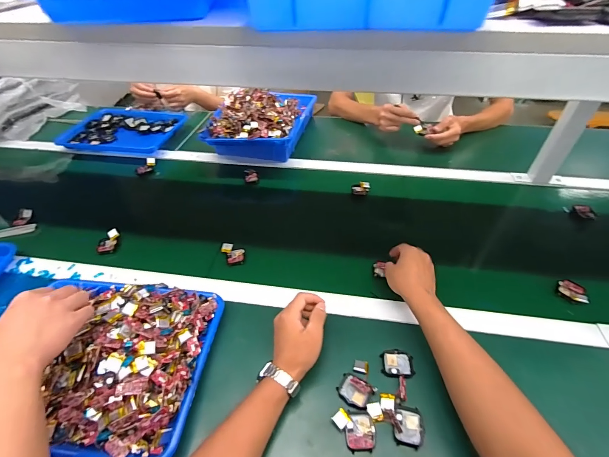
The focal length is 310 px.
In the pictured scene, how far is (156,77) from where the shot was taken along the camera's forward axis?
0.35 metres

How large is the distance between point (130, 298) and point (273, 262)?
258 mm

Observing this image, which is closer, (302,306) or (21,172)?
(302,306)

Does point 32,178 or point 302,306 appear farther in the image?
point 32,178

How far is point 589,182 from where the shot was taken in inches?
33.16

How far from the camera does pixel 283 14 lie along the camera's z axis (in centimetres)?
25.5

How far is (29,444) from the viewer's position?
0.31 m

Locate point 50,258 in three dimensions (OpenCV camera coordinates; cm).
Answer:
(-51.4, 6.0, 62.5)

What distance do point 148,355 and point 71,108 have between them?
1.10 meters

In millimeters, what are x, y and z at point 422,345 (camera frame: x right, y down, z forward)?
(181, 181, 476)

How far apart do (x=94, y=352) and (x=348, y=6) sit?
19.71 inches

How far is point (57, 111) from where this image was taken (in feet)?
3.50

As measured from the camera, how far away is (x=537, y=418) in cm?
33.0

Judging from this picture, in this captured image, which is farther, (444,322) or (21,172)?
(21,172)

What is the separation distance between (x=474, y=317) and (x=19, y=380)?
2.401ft

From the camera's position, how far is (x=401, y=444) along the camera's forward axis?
39.6 cm

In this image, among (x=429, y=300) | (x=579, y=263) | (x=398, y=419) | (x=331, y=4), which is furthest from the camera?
(x=579, y=263)

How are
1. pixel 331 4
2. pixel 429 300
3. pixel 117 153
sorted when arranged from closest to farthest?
pixel 331 4, pixel 429 300, pixel 117 153

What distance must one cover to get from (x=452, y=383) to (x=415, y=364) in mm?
71

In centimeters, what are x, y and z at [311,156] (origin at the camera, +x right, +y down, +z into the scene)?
(2.0, -20.7, 89.4)

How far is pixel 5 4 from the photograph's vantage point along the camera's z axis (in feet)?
1.13

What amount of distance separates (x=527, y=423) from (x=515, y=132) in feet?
2.68

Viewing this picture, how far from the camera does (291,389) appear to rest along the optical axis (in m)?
0.41
